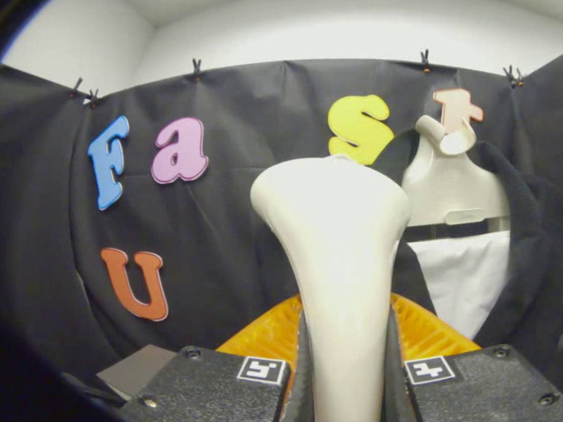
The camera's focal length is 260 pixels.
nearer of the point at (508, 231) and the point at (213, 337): The point at (508, 231)
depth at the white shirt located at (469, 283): 0.182 metres
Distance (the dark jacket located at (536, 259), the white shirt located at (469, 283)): 0.077 metres
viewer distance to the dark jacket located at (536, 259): 0.153 metres
